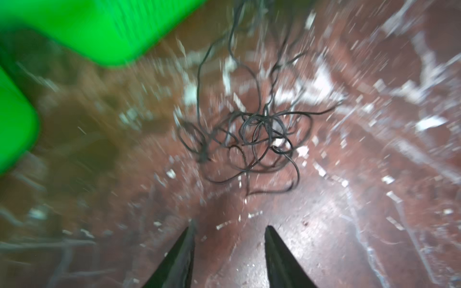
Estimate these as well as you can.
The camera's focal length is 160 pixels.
> I'm trying to aim at the green basket at <111, 30> — tell me the sideways and up/down shift.
left 91 mm, then up 105 mm
> How far does the arm still need to advance before the fingertips are even with the green basket at <111, 30>?
roughly 89 mm
